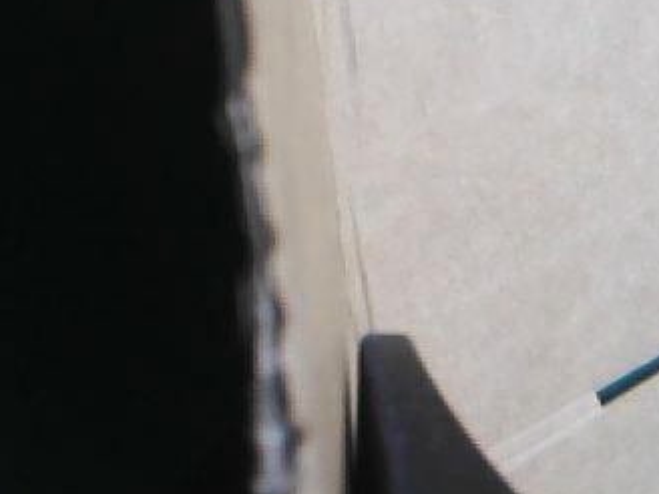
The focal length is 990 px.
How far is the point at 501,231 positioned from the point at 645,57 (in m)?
0.048

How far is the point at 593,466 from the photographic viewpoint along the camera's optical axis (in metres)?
0.221

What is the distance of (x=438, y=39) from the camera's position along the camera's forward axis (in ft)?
0.547

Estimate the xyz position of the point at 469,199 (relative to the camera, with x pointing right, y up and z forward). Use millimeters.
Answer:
(26, 9, 181)

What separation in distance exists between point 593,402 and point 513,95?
0.244 feet

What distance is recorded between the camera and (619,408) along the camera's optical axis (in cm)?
22.1

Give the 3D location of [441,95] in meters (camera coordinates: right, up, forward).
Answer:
(0.019, 0.026, 0.171)

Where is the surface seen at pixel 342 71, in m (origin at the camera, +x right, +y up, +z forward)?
(0.002, 0.028, 0.159)

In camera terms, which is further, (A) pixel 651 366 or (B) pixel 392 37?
(A) pixel 651 366

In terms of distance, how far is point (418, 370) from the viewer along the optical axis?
10.7 centimetres

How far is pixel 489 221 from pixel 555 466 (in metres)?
0.061

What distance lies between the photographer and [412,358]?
0.110m

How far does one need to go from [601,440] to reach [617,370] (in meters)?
0.016

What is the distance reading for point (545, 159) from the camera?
189 mm

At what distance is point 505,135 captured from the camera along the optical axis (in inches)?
7.15

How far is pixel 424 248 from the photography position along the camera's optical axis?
17.8cm

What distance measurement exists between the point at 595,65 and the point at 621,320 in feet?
0.188

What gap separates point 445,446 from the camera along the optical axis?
0.092 m

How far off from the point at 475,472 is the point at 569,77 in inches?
4.59
